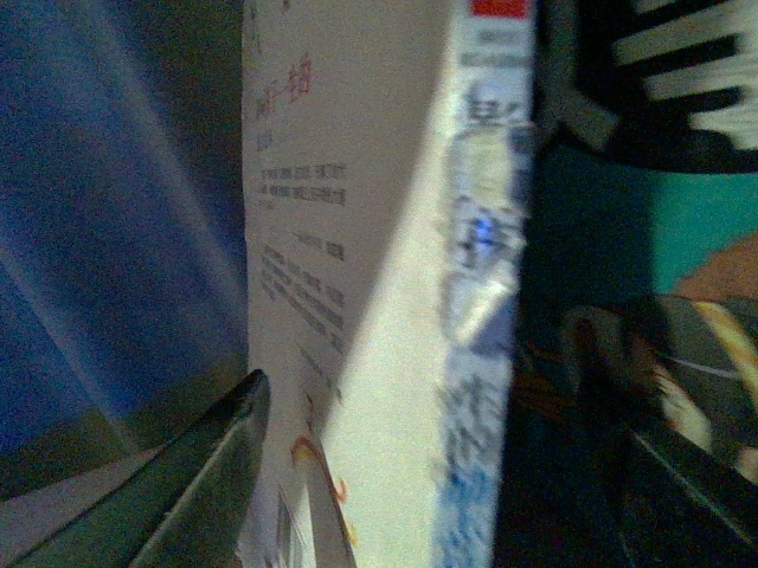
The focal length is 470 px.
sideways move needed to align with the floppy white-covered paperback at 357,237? left: 0.012 meters
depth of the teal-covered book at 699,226 0.074 meters
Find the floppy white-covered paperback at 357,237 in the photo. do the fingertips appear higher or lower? lower
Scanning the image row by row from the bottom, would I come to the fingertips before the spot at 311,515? no
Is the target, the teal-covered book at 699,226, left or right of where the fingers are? right
